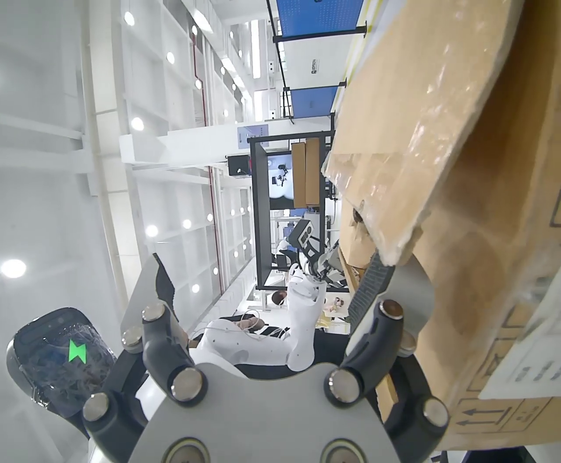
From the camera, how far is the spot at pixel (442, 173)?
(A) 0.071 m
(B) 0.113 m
A
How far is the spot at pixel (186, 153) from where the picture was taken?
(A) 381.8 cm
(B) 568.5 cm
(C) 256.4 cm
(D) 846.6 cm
A
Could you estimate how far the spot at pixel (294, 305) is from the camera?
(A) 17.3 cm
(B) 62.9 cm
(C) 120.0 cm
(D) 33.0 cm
B
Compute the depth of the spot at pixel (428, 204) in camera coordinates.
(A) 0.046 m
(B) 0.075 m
B
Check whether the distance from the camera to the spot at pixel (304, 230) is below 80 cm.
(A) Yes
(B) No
A
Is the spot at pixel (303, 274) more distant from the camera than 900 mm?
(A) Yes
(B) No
B
